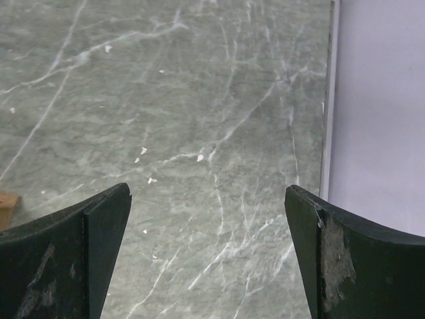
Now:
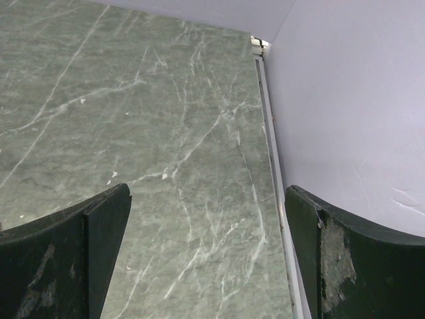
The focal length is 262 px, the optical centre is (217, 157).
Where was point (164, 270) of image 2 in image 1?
[190, 262]
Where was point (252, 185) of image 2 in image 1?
[297, 176]
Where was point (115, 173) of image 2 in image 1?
[144, 149]
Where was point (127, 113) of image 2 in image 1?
[161, 71]
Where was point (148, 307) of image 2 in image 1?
[172, 296]
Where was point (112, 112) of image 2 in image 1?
[144, 68]
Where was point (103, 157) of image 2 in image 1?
[132, 129]
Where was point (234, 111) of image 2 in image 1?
[291, 79]
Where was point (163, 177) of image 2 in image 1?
[198, 159]
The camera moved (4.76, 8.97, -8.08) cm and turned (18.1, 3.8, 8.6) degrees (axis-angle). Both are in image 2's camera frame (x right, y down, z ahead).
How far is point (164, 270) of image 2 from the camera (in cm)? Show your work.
Same point in image 1: (190, 262)
Lens distortion: small
Without the rotation = (190, 262) rotated by (-18.1, -3.8, -8.6) degrees = (191, 383)
Parallax in y = 383 - 270 = 113 px
Pixels from centre = 383 - 157 = 226 px
Depth = (focal length * move down - pixels from centre * move ahead) / parallax = (262 * 8.97 - 226 * (-8.08)) / 113 = (2350.14 - (-1826.08)) / 113 = 4176.22 / 113 = 37.0 cm
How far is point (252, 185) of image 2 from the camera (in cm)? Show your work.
Same point in image 1: (297, 176)
Lens distortion: small
Without the rotation = (297, 176) rotated by (-18.1, -3.8, -8.6) degrees = (292, 251)
Parallax in y = 251 - 185 = 66 px
Pixels from centre = 251 - 157 = 94 px
Depth = (focal length * move down - pixels from centre * move ahead) / parallax = (262 * 8.97 - 94 * (-8.08)) / 66 = (2350.14 - (-759.52)) / 66 = 3109.66 / 66 = 47.1 cm
